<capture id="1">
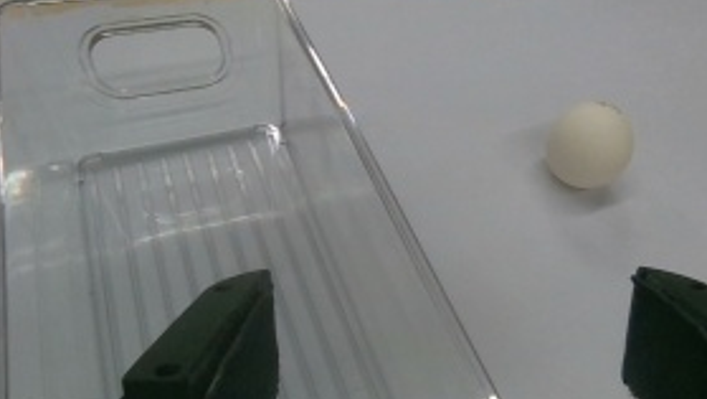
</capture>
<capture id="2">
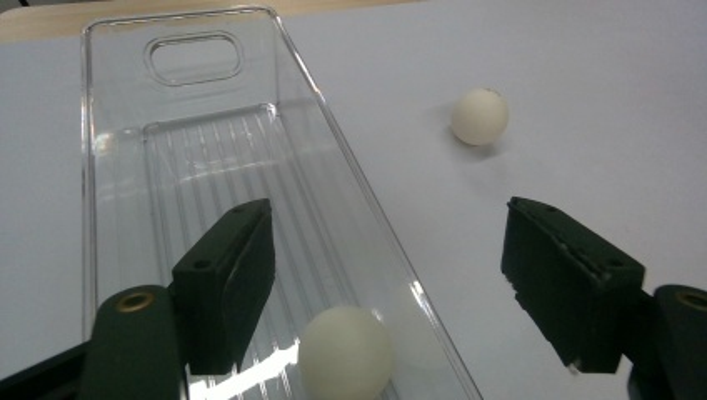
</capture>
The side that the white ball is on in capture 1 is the right.
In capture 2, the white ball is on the right.
